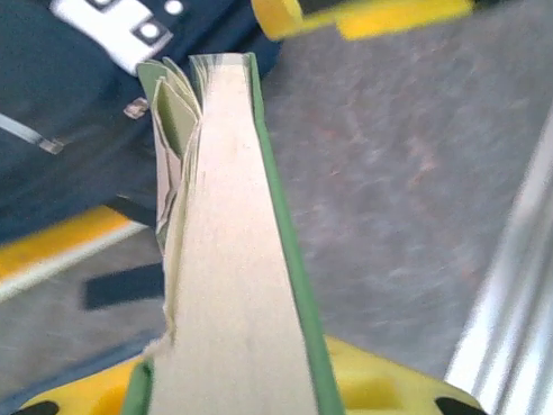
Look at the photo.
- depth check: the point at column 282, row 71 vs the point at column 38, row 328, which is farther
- the point at column 282, row 71
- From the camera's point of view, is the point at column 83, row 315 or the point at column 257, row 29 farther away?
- the point at column 257, row 29
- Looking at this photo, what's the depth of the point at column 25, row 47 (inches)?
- 14 inches
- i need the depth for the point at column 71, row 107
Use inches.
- 13 inches
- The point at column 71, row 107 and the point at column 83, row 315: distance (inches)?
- 6 inches
